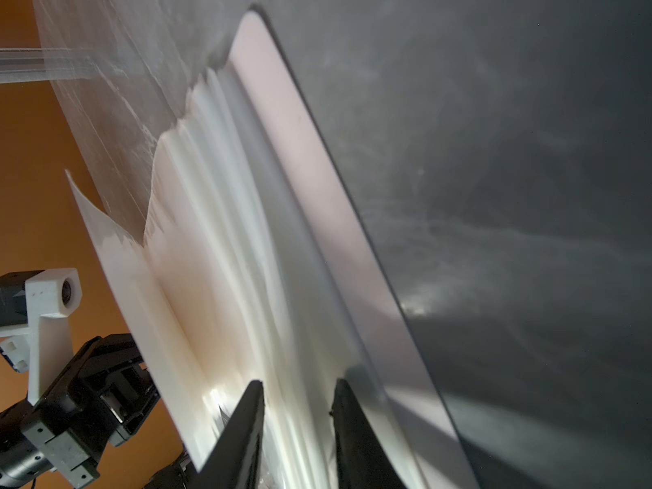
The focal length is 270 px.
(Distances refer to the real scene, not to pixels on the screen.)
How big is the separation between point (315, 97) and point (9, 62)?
0.77m

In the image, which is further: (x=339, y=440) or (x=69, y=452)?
(x=69, y=452)

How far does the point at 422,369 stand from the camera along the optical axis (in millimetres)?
73

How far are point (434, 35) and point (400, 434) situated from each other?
95 millimetres

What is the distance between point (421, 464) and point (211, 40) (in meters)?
0.14

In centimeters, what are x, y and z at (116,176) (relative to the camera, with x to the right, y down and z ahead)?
(-25.3, -7.6, 30.4)

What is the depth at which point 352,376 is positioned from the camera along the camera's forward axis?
91 mm

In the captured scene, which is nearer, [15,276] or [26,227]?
[15,276]

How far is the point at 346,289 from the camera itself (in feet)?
0.27

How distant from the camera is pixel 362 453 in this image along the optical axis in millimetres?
66

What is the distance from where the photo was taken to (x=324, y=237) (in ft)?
0.26

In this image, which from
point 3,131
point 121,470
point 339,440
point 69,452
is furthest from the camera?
point 121,470

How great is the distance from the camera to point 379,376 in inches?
3.39

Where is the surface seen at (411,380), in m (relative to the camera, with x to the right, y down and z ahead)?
(0.022, 0.034, 0.077)

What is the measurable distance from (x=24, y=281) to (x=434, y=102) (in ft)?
0.94

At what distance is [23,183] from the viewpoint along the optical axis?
49.0 cm

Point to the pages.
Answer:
(219, 254)

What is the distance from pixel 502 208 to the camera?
0.155 feet
